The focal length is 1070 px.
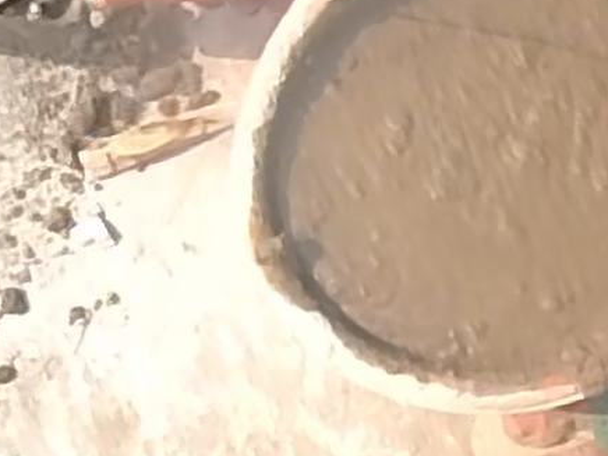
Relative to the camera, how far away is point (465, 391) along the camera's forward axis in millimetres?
515

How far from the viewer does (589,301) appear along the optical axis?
1.812 feet

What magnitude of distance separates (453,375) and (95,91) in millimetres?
310

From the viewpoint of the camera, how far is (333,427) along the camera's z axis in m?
0.68

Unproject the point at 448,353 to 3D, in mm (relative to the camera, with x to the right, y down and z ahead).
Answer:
(72, 62, 543)

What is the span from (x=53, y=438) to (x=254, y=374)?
131mm

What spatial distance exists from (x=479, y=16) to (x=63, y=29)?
244mm

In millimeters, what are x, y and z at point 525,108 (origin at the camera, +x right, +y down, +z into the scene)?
(115, -63, 562)

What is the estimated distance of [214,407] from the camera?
2.216 feet

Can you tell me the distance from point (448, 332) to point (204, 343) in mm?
195

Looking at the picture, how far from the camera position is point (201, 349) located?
682 mm

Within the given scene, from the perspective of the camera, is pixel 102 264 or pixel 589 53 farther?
pixel 102 264

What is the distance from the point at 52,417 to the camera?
0.67 m

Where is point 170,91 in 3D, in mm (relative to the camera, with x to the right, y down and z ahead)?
(-88, -90, 695)

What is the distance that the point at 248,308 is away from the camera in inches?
27.07

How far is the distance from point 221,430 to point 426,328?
0.617ft

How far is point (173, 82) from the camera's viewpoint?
69.4cm

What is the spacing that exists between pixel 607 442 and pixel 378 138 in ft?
0.80

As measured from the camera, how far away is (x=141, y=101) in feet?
2.28
